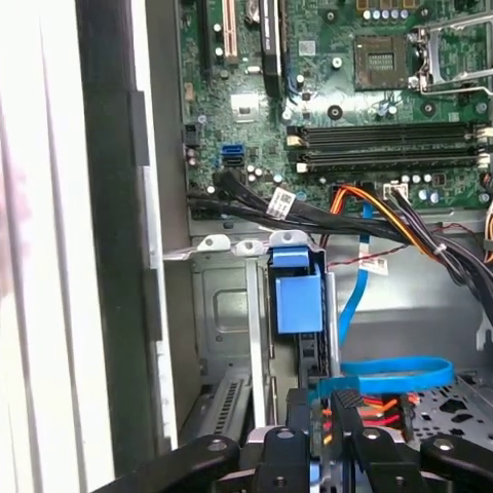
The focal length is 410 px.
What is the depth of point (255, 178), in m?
0.320
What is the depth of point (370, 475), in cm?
9.3
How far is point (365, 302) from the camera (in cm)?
35.2
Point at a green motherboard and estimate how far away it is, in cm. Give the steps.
Pixel: (349, 59)
Edge pixels: (183, 104), (488, 104)
Apparent size = 488 − 183 = 305 px
Actual size ≈ 24.3 cm
Depth = focal length × actual size / apparent size = 410 × 24.3 / 305 = 32.7 cm
